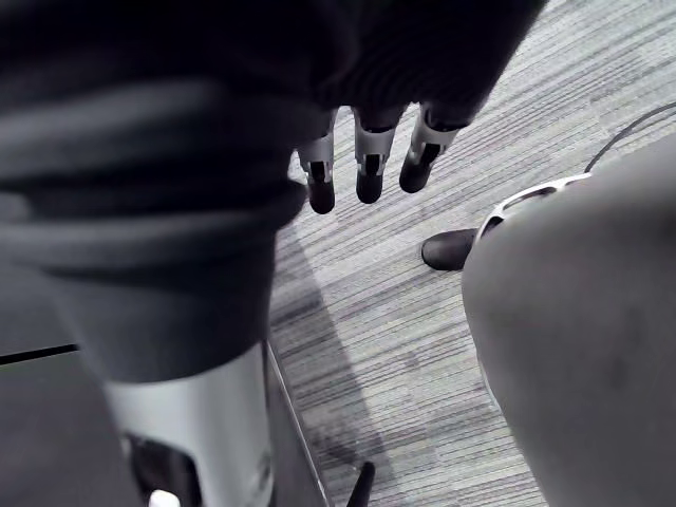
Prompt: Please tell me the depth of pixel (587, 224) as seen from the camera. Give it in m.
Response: Approximately 0.133 m.

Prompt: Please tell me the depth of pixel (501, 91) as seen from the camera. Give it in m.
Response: Approximately 0.565 m.

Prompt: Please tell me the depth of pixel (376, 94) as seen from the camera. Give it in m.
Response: Approximately 0.072 m.

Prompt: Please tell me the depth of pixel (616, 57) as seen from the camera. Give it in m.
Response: Approximately 0.505 m.

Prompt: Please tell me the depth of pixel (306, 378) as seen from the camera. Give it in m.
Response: Approximately 0.671 m.

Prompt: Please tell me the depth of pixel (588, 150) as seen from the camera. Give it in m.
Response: Approximately 0.516 m.

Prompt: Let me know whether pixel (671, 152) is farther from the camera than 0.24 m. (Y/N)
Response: N.

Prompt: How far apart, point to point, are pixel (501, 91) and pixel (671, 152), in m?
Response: Approximately 0.553 m.

